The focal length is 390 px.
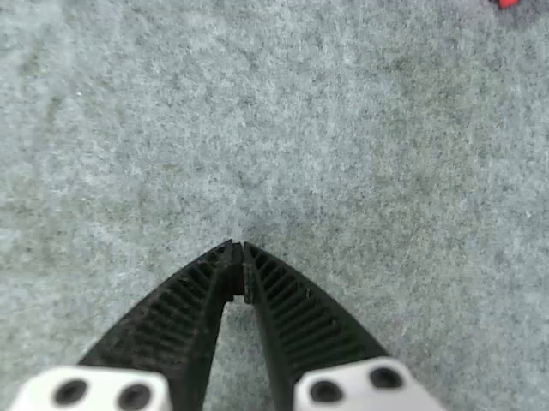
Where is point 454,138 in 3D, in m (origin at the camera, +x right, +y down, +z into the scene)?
(0.072, -0.025, 0.154)

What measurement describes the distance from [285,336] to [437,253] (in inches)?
3.49

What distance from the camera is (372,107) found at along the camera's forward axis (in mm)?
149

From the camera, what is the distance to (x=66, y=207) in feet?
0.43

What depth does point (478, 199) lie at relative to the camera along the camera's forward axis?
0.15m

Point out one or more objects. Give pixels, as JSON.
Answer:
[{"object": "red shirt", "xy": [508, 4]}]

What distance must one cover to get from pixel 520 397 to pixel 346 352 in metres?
0.11

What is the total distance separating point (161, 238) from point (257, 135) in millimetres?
51

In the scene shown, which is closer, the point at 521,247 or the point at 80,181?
the point at 80,181

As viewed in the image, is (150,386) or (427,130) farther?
(427,130)

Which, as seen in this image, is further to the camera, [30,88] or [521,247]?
[521,247]

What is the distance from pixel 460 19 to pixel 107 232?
15.1 centimetres

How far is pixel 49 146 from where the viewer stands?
0.13 metres

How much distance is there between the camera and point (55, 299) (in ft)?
0.42

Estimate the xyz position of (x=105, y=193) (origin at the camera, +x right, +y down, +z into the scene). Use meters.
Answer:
(-0.056, -0.002, 0.132)

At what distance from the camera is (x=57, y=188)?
0.428ft

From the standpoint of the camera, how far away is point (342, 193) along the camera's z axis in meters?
0.15

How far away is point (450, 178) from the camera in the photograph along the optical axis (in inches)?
6.05
